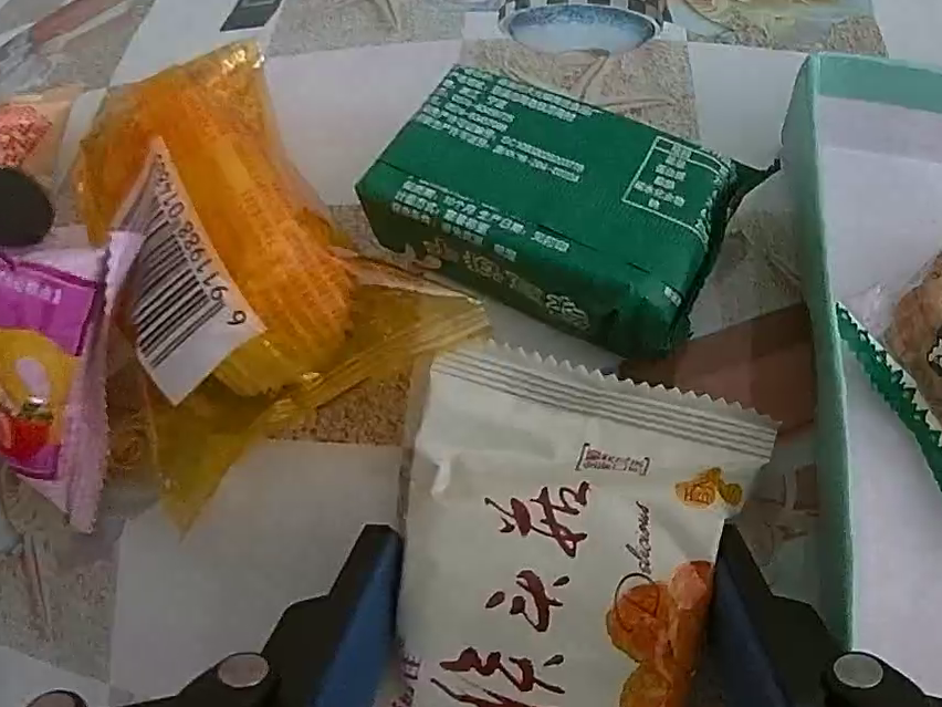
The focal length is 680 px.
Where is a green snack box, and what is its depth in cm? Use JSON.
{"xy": [563, 207], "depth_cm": 12.9}
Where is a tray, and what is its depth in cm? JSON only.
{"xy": [870, 132], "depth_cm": 15.2}
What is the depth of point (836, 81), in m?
0.141
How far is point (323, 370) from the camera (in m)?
0.133
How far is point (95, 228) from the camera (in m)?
0.131
